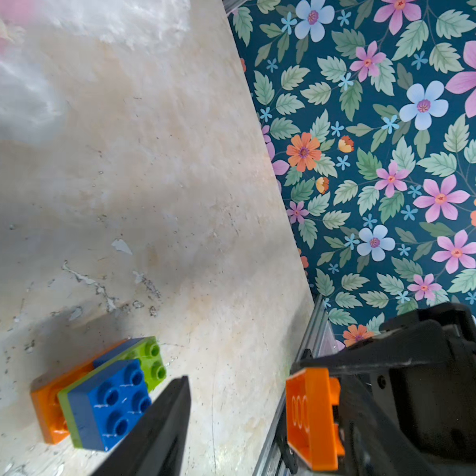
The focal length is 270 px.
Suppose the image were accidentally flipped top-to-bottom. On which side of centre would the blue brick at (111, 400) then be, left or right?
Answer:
left
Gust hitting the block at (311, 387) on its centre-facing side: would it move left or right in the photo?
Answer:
right
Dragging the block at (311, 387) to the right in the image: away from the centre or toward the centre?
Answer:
away from the centre
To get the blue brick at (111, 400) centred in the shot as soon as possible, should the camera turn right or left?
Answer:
left
